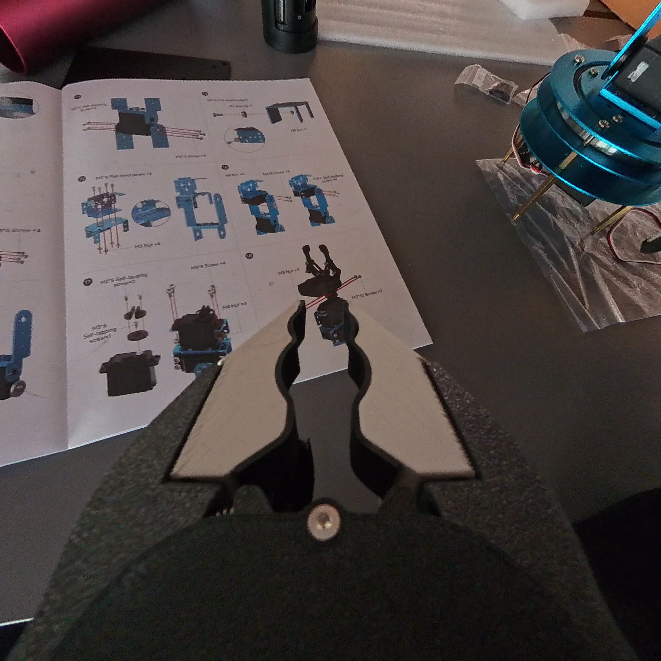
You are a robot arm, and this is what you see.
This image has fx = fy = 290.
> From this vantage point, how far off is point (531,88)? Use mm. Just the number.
318
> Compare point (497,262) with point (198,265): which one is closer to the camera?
point (198,265)
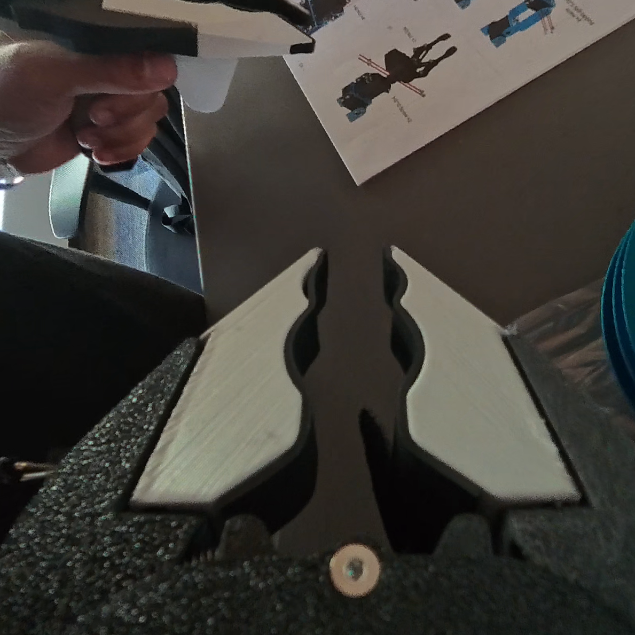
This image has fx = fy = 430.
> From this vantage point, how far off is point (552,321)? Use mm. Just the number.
188
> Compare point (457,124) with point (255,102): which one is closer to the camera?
point (457,124)
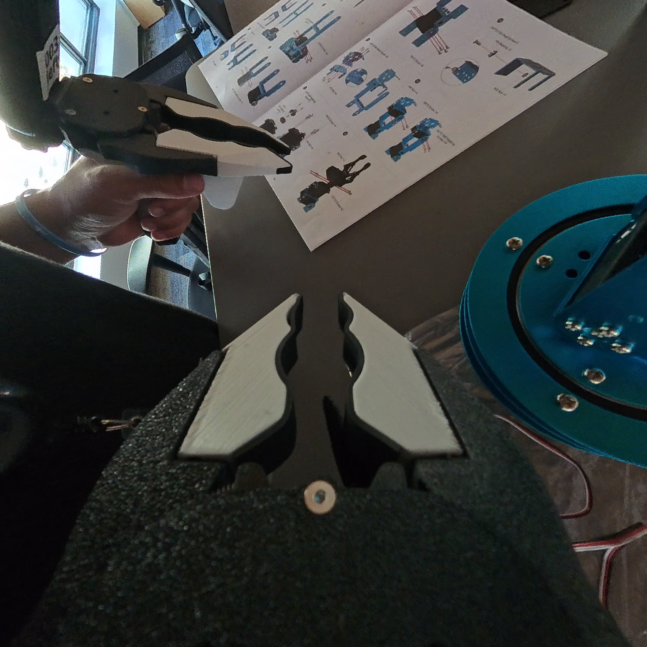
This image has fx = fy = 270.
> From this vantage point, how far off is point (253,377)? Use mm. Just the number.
83
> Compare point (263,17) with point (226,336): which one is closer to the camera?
point (226,336)
